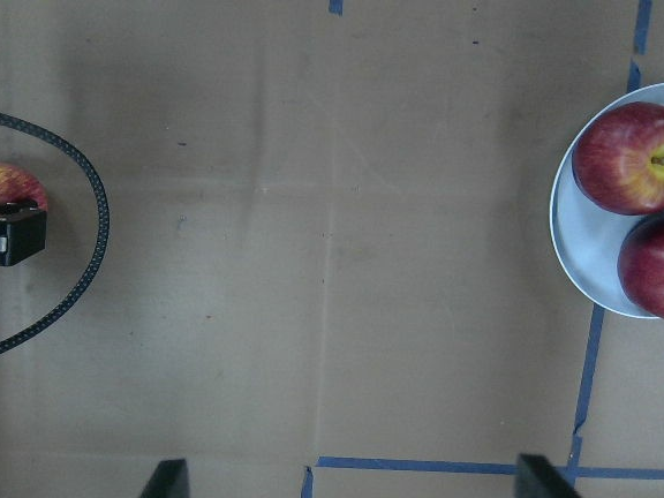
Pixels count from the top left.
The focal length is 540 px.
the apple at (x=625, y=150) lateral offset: right 7.8 in
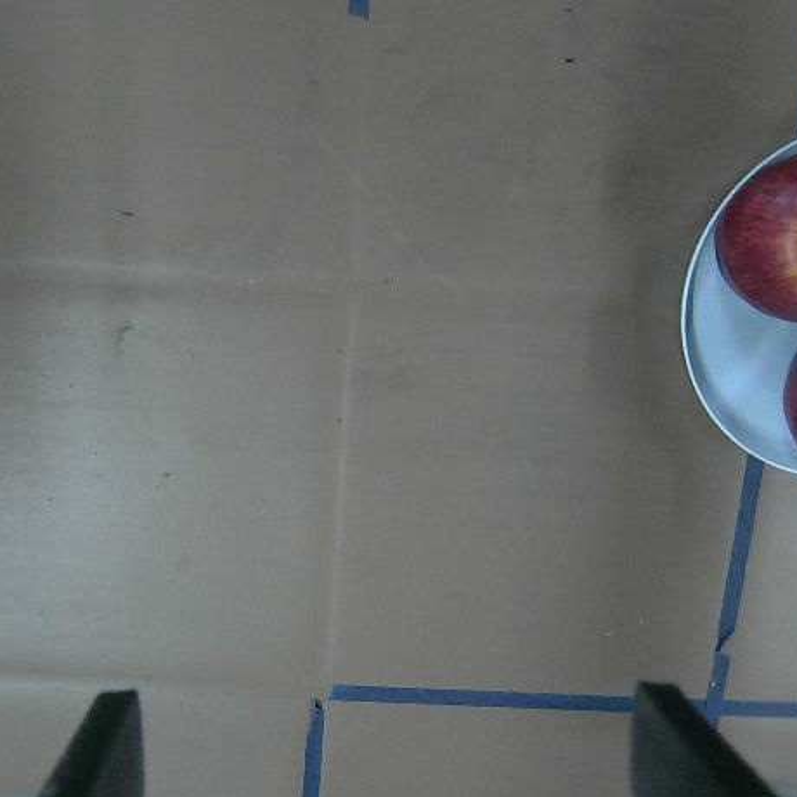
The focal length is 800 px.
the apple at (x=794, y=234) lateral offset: right 7.7 in
